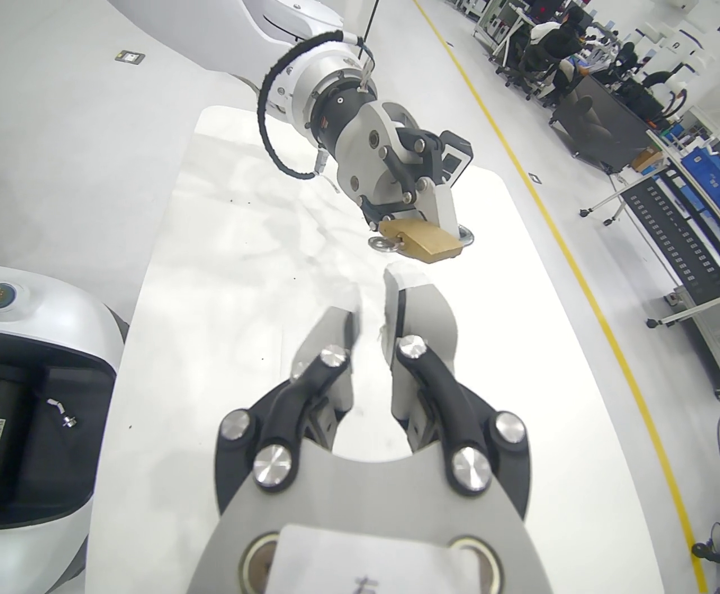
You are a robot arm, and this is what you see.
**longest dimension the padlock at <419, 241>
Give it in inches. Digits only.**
2.1

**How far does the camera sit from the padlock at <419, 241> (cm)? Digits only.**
16.0

